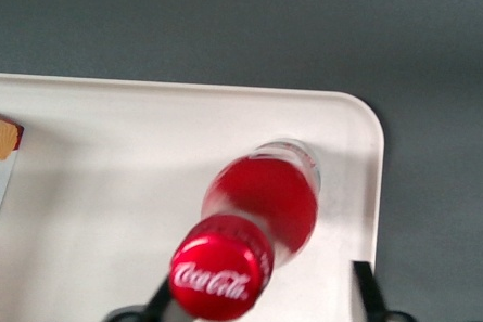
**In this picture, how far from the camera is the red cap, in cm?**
11.1 centimeters

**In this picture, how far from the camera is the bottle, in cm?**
15.1 centimeters

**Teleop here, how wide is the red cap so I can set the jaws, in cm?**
2.5 centimeters

